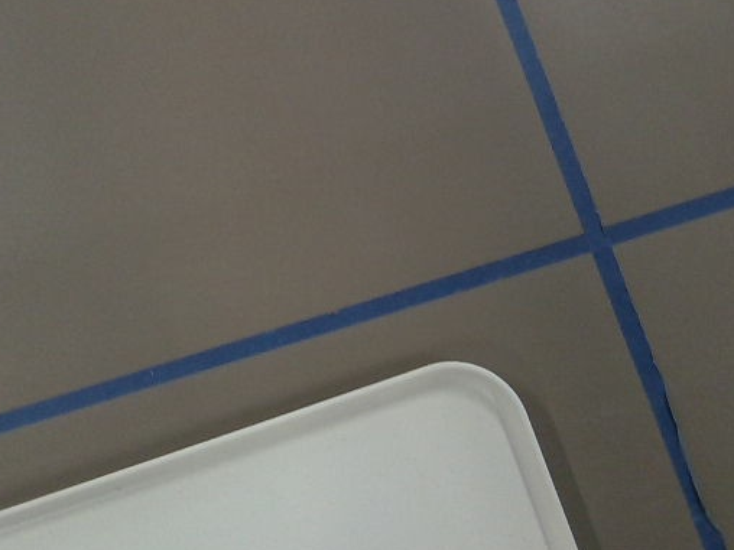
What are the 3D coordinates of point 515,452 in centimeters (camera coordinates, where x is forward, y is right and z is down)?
(31.2, 6.8, 8.2)

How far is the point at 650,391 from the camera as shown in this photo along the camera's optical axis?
31.7 cm

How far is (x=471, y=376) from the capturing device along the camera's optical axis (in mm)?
315

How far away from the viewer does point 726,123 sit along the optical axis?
337 millimetres

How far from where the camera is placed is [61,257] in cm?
34.7

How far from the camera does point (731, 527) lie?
0.999ft

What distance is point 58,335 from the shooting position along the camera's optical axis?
0.340 metres

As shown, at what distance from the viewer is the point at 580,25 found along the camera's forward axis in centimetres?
35.1

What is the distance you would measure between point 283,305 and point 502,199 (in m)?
0.121

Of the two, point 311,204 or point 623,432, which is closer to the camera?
point 623,432

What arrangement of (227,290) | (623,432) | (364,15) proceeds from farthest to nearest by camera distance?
(364,15), (227,290), (623,432)

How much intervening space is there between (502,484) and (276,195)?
0.179 metres

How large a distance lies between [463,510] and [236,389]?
122 mm

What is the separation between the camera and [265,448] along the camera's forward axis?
32.1 centimetres

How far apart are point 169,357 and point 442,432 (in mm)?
140

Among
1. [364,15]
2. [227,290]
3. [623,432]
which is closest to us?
[623,432]

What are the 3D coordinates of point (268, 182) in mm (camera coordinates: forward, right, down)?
(347, -51, -48)

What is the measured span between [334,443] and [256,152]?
0.506 ft

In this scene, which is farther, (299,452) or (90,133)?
(90,133)

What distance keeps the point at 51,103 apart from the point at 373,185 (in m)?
0.183

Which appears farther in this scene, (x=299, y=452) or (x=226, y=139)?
(x=226, y=139)

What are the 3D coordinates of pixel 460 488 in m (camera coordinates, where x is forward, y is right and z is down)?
(0.312, 0.043, 0.099)

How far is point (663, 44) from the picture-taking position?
347 mm
